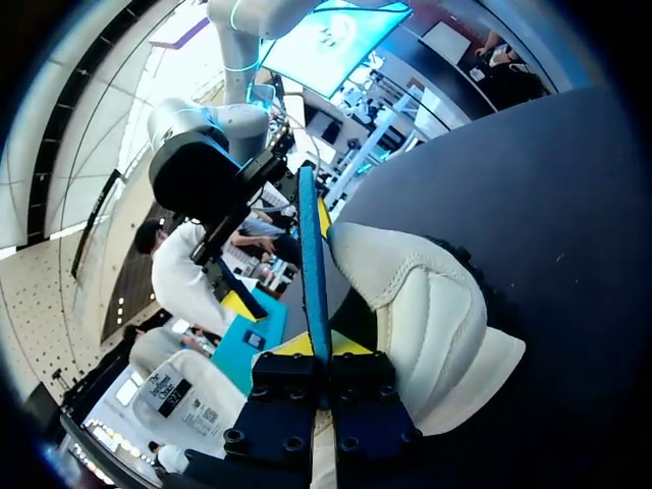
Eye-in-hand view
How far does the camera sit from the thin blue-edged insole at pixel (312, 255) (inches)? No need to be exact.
Close to 4 inches.
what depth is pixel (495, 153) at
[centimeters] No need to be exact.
Close to 18 centimeters.
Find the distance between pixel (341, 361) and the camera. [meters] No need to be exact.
About 0.07 meters from the camera.
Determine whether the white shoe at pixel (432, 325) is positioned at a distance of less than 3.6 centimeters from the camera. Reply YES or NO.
NO
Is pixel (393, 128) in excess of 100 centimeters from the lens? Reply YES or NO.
YES
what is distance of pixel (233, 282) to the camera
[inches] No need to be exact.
About 7 inches.
